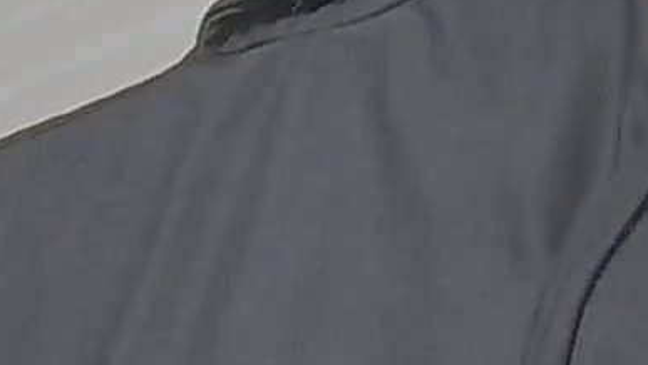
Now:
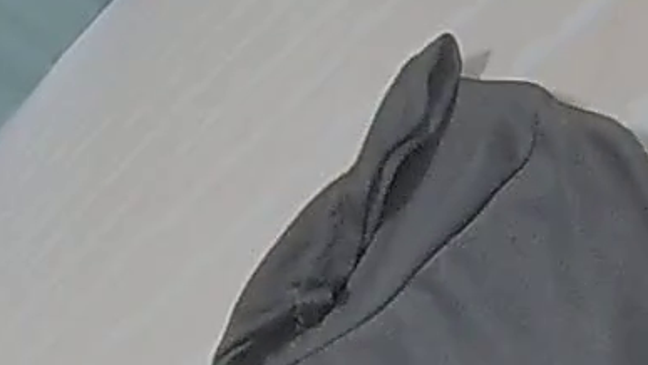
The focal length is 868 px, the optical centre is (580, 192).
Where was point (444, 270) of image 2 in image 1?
[440, 1]
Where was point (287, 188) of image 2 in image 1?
out of view
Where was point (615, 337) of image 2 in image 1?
[568, 97]
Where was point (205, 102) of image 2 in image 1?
out of view
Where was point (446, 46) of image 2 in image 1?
out of view
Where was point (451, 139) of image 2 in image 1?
out of view
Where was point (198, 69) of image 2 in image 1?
out of view
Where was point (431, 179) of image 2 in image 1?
out of view
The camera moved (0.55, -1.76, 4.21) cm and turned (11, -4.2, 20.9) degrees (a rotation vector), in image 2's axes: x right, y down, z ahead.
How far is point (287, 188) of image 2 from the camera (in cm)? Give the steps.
Same point in image 1: out of view, so can't triangulate
Depth ~ 42.5 cm
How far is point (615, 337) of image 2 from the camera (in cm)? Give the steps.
Same point in image 1: (568, 97)
Lens distortion: small
With the camera's turn undone = (568, 97) rotated by (-11, 4.2, -20.9) degrees = (627, 260)
Parallax in y = 260 - 337 = -77 px
Pixels from centre = 260 - 192 = 68 px
Depth = (focal length * move down - pixels from centre * move ahead) / parallax = (868 * (-1.76) - 68 * 4.21) / (-77) = (-1527.68 - 286.28) / (-77) = -1813.96 / (-77) = 23.6 cm
